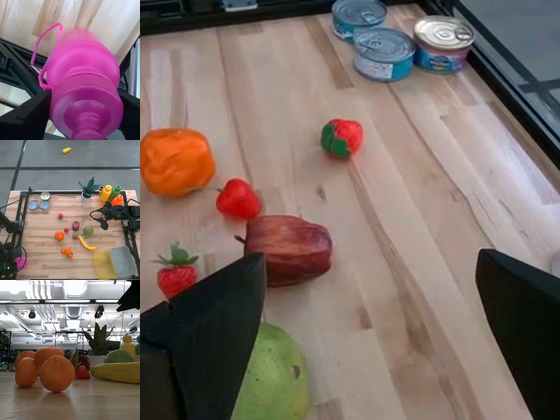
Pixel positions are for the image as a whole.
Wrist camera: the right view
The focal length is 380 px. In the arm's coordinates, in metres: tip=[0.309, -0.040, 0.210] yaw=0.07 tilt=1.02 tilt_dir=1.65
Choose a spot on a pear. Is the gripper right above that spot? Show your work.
Pear: pixel (270, 379)
Spot straight below the gripper: (362, 416)
Error right in the image ≈ -0.059 m
Error up in the image ≈ 0.008 m
Image right, in the arm's axes = (cos(yaw), sin(yaw)) = (cos(0.07), sin(0.07)) = (0.998, 0.070)
Image up, in the arm's axes = (-sin(yaw), cos(yaw)) = (-0.070, 0.998)
Move = error right · image right + error up · image up = -0.059 · (0.998, 0.070) + 0.008 · (-0.070, 0.998) = (-0.059, 0.004) m
New position = tip + move = (0.309, -0.040) + (-0.059, 0.004) = (0.250, -0.036) m
Length of the move = √((-0.059)² + 0.004²) = 0.059 m
Lined up (within 0.02 m)? 0.059 ≥ 0.02, so no
